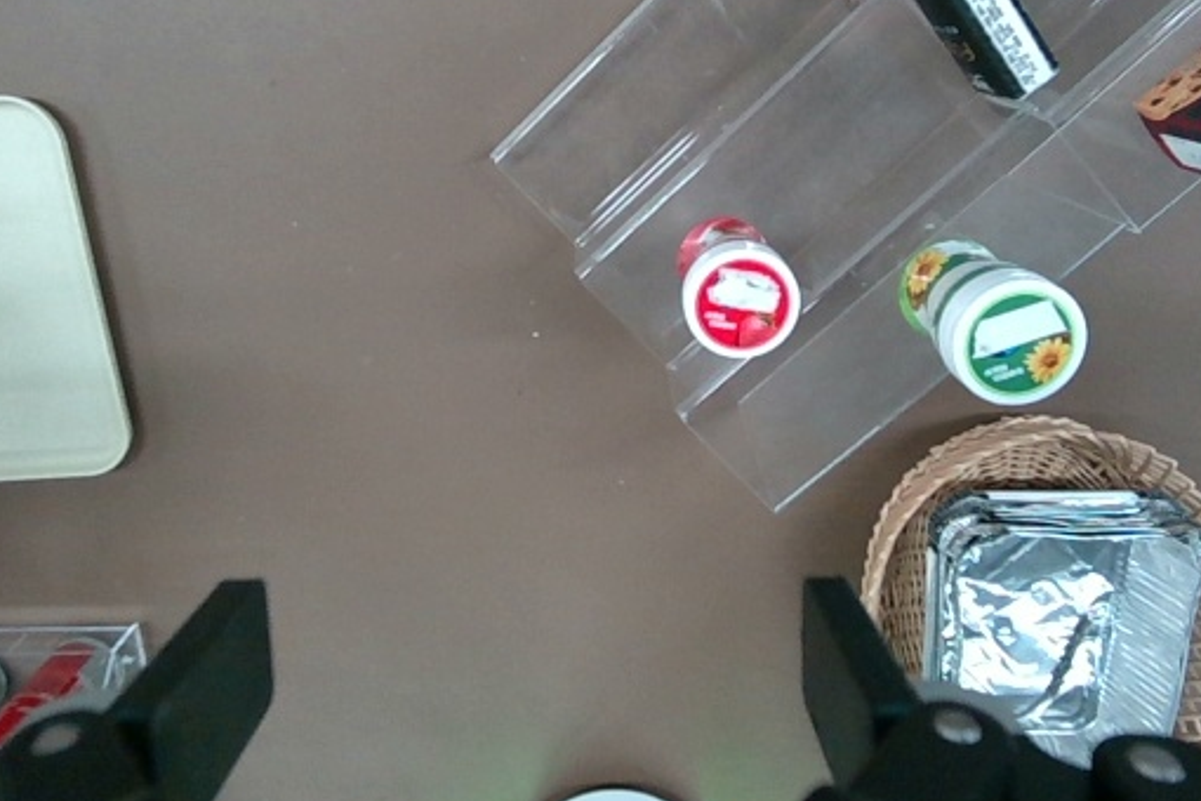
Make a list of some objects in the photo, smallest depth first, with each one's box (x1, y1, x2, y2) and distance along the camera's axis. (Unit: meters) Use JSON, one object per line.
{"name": "white tub with sunflower", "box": [900, 240, 1088, 405], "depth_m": 0.352}
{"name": "red and white cup", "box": [678, 217, 801, 358], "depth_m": 0.385}

